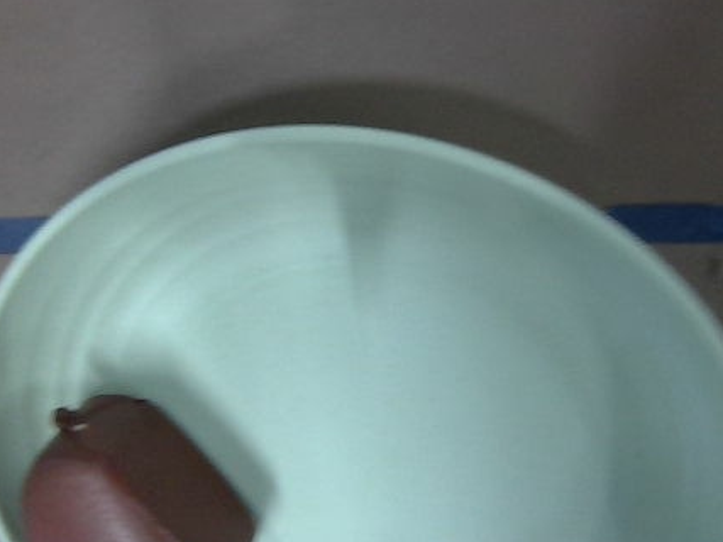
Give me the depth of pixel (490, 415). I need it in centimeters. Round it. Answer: 21 cm
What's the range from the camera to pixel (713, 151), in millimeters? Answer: 168 mm
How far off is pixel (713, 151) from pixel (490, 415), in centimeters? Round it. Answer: 9 cm
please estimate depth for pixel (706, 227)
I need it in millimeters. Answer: 175 mm
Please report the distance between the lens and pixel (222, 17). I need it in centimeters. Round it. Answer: 18 cm
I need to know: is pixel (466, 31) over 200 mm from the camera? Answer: No
